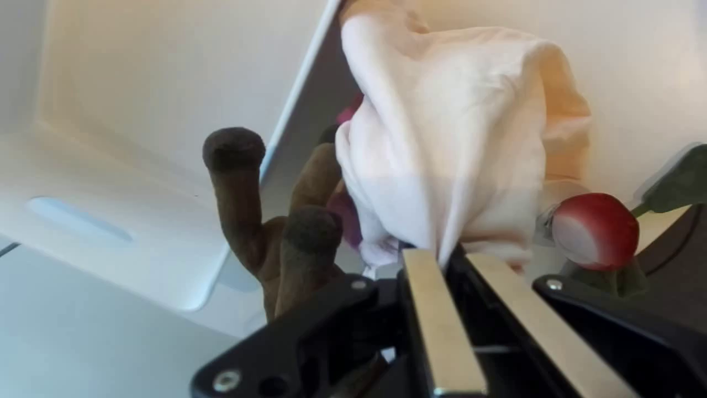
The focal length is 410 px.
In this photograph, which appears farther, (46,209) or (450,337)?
(46,209)

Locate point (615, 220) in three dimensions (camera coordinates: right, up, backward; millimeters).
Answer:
(265, -20, -415)

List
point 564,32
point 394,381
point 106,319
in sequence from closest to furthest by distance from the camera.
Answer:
1. point 394,381
2. point 564,32
3. point 106,319

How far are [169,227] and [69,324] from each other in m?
0.409

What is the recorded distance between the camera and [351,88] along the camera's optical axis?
0.423 metres

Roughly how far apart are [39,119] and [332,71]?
353 mm

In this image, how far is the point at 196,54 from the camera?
0.427m

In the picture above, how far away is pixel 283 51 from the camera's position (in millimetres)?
413

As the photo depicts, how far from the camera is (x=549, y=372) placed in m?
0.082

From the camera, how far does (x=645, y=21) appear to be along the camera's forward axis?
1.199 ft

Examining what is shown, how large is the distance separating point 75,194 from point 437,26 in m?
0.401

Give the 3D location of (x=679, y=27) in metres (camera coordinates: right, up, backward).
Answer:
(0.291, 0.156, -0.365)

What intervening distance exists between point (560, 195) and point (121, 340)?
70.6 cm

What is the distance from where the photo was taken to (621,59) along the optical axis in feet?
1.250

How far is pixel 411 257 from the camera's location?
0.138 metres

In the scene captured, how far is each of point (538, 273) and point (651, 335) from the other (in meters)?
0.434

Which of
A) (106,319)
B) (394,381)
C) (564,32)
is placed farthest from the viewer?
(106,319)

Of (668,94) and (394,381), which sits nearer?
(394,381)

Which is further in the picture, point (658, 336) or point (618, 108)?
point (618, 108)

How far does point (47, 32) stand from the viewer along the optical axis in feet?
1.430

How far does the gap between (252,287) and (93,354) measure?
36.9 centimetres

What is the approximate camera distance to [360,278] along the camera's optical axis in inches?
4.67

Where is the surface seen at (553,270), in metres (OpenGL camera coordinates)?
(0.242, -0.085, -0.497)
